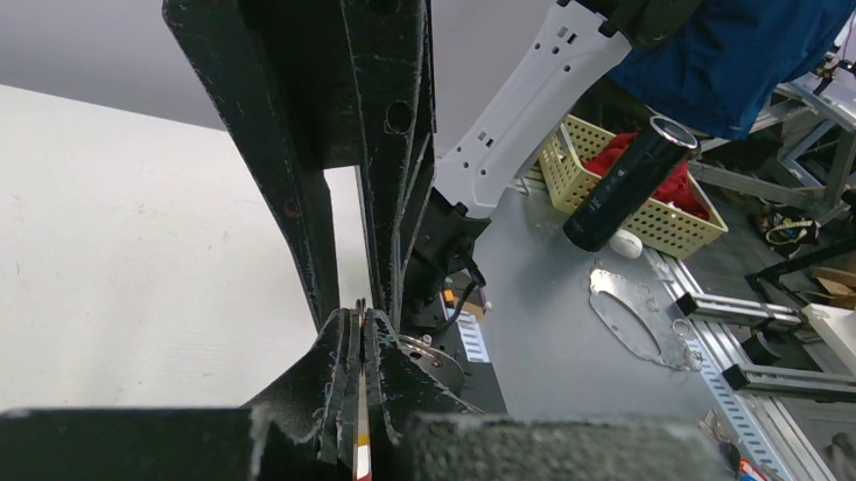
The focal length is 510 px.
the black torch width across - 2.6 inches.
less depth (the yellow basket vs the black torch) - The black torch.
